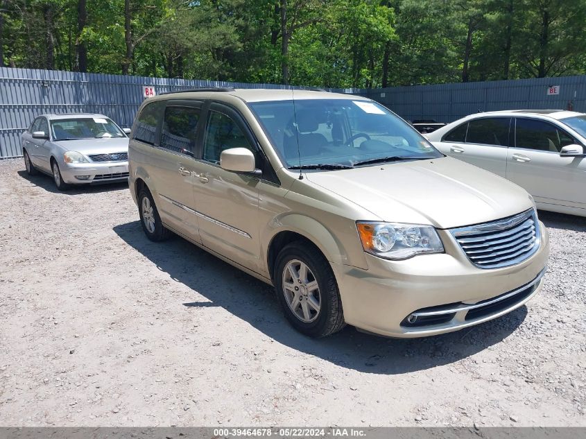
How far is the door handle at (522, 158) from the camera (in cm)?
723.0
